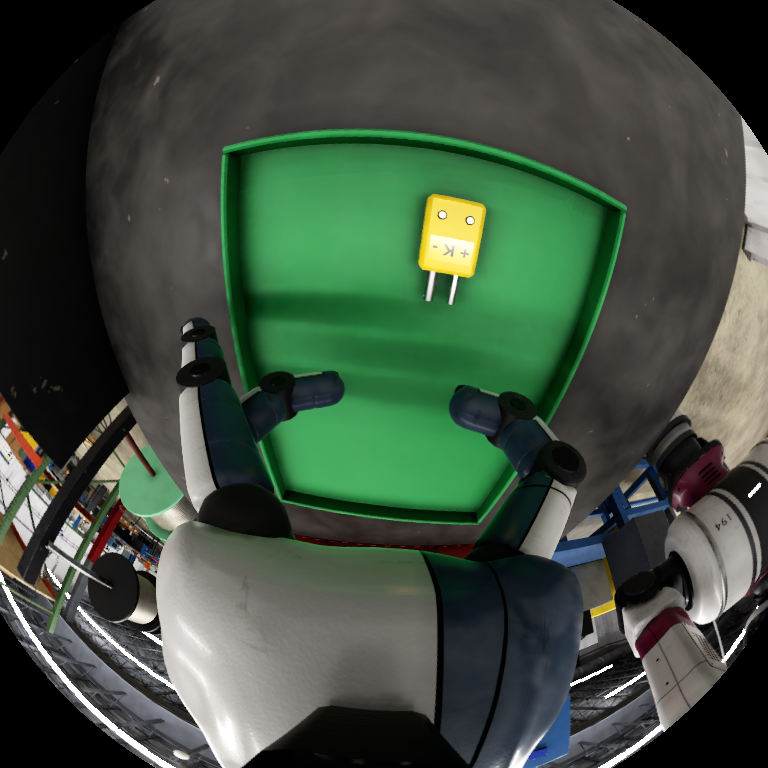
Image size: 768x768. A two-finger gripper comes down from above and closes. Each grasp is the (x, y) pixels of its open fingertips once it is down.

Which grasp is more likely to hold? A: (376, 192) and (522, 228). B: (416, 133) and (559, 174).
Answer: A

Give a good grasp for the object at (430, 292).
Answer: [[395, 242], [493, 259]]

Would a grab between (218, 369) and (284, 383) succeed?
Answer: No

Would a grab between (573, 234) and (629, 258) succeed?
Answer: Yes

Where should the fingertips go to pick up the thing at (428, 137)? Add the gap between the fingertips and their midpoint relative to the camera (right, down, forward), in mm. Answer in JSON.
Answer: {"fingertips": [[431, 171], [437, 120]], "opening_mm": 27, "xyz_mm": [22, -104, 84]}

